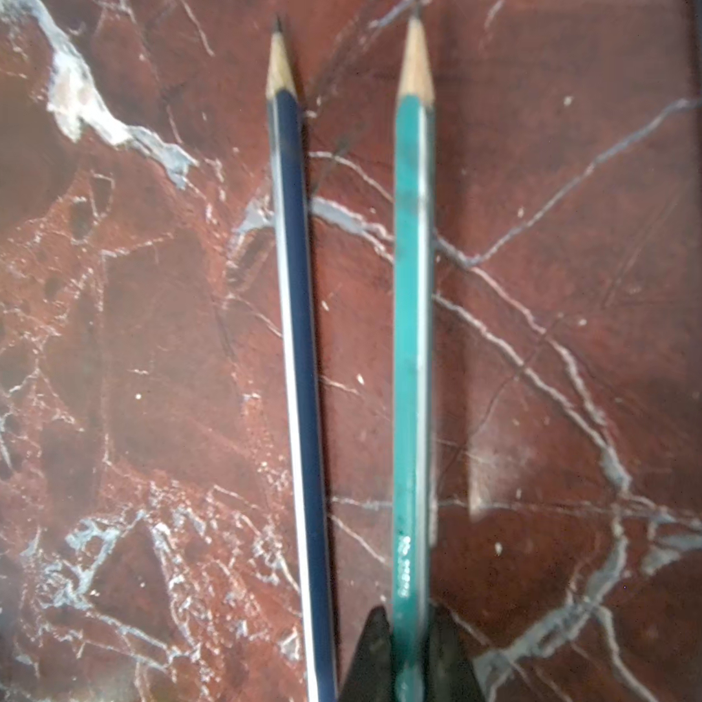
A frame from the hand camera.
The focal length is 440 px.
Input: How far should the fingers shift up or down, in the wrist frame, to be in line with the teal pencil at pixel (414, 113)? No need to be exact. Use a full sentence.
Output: In the tool frame, the up-or-down offset from the tool line to the teal pencil at pixel (414, 113) is 9 cm up.
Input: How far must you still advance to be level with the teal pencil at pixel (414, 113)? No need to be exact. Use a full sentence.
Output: The remaining forward travel before the fingers are even with the teal pencil at pixel (414, 113) is 3 cm.
